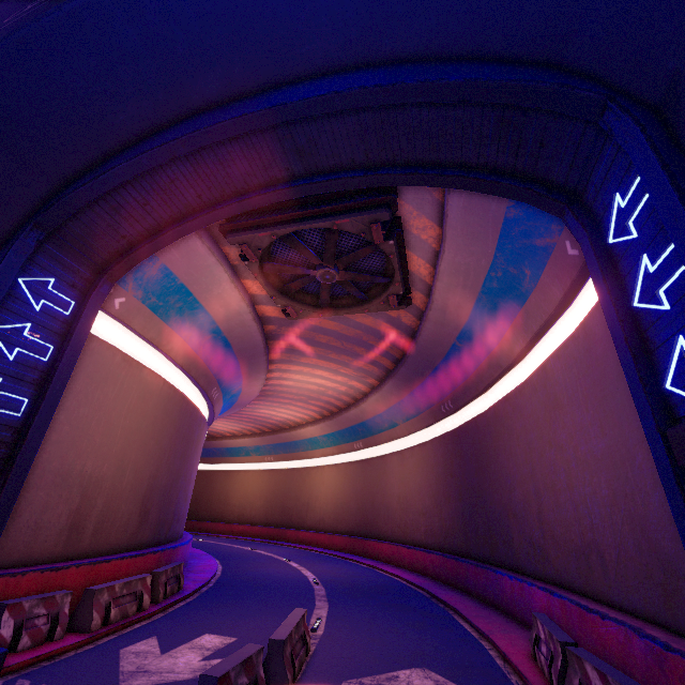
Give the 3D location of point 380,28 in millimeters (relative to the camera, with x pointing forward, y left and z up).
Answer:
(6965, -773, 6388)

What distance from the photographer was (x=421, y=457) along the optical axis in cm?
2342

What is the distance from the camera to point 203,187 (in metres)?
9.92

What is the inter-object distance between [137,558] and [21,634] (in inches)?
206

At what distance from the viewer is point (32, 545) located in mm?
8938

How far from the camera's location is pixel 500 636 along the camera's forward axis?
9.75m

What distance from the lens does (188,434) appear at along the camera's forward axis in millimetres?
17281

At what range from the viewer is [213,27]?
7301 mm

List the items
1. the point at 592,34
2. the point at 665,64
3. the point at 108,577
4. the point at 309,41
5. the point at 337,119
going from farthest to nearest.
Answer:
the point at 108,577 → the point at 337,119 → the point at 309,41 → the point at 592,34 → the point at 665,64

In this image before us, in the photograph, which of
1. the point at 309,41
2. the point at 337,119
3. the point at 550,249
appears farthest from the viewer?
the point at 550,249

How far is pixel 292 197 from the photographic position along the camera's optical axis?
10172mm

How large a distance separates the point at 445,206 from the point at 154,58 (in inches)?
313

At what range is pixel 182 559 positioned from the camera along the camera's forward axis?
55.1 ft

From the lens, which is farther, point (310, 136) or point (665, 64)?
point (310, 136)

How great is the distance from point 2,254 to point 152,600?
11.0 metres

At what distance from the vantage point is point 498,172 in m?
8.06

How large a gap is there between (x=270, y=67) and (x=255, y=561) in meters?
25.8

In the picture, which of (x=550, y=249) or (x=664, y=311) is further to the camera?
(x=550, y=249)

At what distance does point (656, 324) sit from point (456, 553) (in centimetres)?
1683

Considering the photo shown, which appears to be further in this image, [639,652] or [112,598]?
[112,598]

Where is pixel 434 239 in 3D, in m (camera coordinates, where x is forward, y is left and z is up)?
(11.83, -3.16, 3.57)

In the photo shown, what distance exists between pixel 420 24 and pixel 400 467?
82.2ft

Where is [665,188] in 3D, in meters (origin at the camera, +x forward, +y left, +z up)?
(4.55, -4.28, 2.04)
